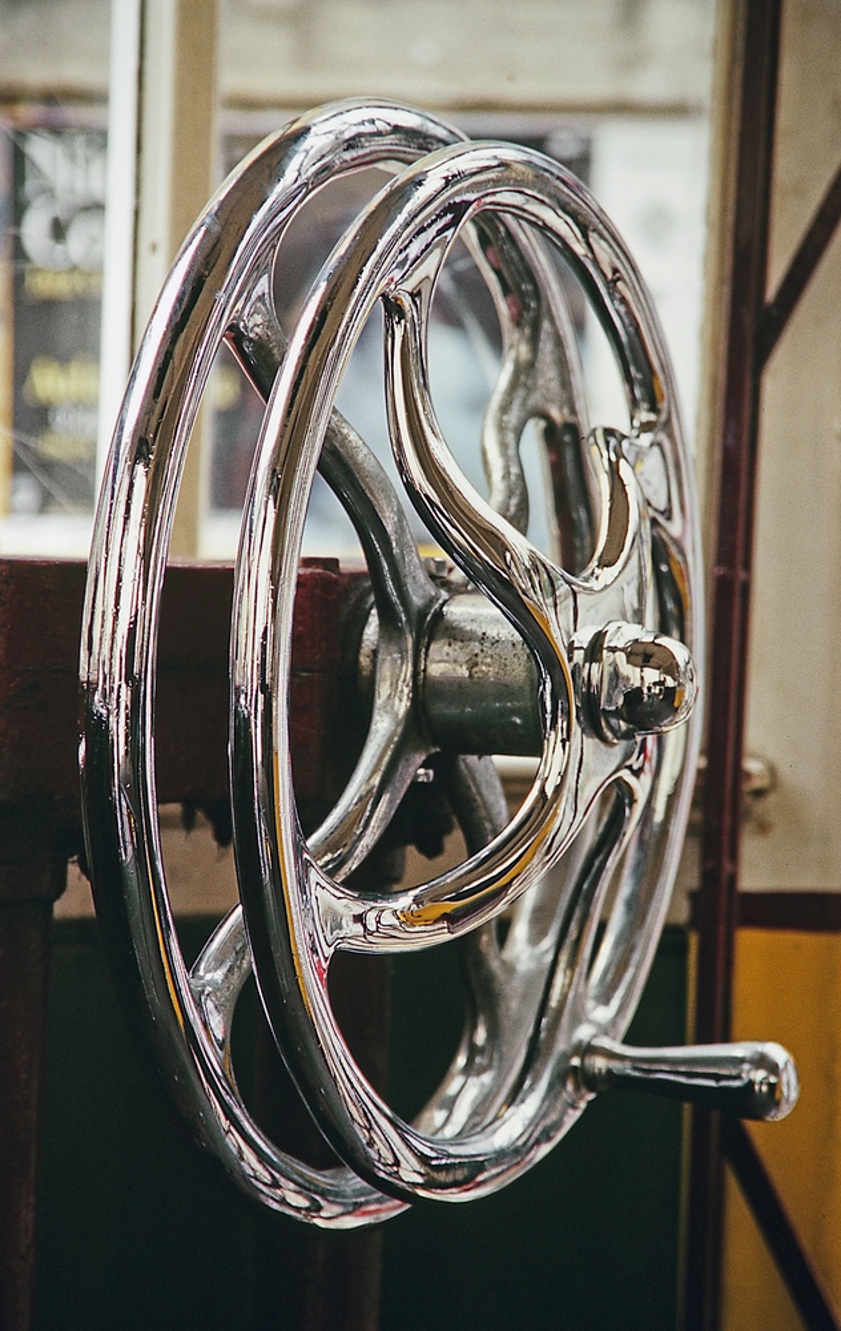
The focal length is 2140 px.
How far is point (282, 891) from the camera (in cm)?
85.1
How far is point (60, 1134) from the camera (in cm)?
148.9
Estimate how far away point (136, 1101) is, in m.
1.500
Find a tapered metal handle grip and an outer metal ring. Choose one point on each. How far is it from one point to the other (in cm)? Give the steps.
Tapered metal handle grip: pixel (700, 1076), depth ≈ 100.7 cm
Outer metal ring: pixel (552, 632), depth ≈ 95.2 cm
Gap in the image plane ≈ 22.1 cm
Depth gap = 100.7 − 95.2 = 5.5 cm
Distance = √(gap in the image plane² + depth gap²) = √(22.1² + 5.5²) = 22.8 cm
